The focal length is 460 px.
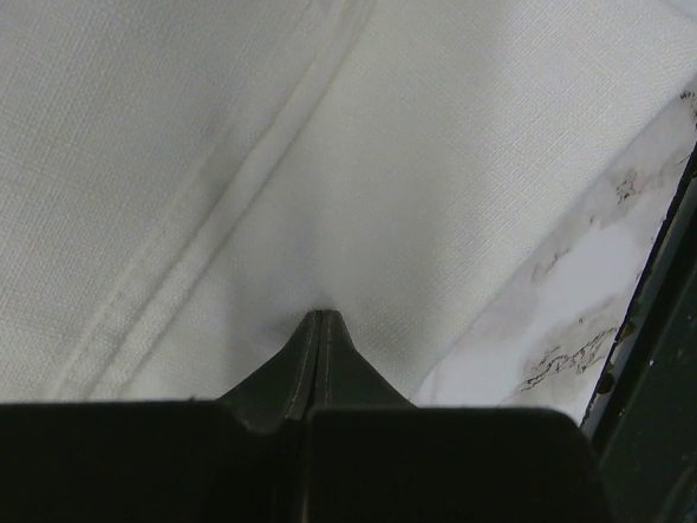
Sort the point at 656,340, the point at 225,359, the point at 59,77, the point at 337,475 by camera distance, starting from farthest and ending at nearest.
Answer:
the point at 656,340 > the point at 225,359 > the point at 59,77 > the point at 337,475

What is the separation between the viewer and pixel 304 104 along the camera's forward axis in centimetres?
12.4

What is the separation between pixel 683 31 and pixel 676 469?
0.18 m

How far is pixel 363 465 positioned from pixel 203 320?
0.12 m

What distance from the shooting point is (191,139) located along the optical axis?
122 millimetres

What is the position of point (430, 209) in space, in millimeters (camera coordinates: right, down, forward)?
(25, -16, 141)

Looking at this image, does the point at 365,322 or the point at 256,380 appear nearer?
the point at 256,380

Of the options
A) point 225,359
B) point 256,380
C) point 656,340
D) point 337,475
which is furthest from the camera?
point 656,340

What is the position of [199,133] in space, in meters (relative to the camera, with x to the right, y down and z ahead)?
(-0.040, -0.034, 0.122)

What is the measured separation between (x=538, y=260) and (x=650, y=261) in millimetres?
44

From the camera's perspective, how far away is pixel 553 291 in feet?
0.54

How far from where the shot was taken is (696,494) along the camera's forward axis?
0.21 metres

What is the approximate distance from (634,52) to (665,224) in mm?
62

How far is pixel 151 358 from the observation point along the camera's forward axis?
5.59 inches

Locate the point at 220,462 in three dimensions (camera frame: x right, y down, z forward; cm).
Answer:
(-1.1, 1.7, 3.9)

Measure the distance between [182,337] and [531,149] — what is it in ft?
0.40

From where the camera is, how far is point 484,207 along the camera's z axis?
0.472ft

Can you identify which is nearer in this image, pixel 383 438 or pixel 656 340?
pixel 383 438

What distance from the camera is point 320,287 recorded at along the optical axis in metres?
0.14

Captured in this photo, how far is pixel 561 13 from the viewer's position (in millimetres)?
127

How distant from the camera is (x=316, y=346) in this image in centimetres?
10.9

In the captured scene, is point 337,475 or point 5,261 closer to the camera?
point 337,475
